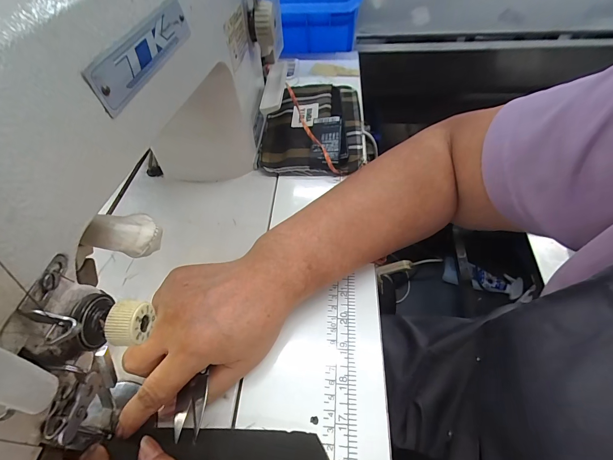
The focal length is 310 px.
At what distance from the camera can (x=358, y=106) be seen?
467mm

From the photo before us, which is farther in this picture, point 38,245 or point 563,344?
point 563,344

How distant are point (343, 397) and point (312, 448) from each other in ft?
0.125

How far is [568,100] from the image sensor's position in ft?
0.707

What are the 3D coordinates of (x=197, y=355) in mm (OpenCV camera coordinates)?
(-68, 79, 196)

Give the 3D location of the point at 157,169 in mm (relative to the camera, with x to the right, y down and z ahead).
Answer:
(-181, -73, 380)

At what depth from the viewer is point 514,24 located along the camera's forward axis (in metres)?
0.707

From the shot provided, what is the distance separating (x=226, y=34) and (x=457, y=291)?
3.555 ft

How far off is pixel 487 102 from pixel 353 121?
1284mm

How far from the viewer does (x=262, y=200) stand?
353 millimetres

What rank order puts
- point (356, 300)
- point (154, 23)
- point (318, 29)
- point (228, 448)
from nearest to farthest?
point (154, 23) → point (228, 448) → point (356, 300) → point (318, 29)

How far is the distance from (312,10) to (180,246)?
476 mm

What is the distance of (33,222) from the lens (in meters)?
0.113

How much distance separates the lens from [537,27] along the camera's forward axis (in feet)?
2.303

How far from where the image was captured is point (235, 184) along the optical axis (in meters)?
0.368

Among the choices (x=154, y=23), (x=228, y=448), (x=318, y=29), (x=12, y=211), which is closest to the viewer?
(x=12, y=211)

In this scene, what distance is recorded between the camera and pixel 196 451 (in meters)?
0.204

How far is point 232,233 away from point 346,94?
30.2 cm

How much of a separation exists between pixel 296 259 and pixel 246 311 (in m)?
0.054

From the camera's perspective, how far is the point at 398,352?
0.403 m

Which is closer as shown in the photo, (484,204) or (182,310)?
(182,310)

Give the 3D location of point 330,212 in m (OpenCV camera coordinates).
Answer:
(0.021, -0.015, 0.266)

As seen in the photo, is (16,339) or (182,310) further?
(182,310)
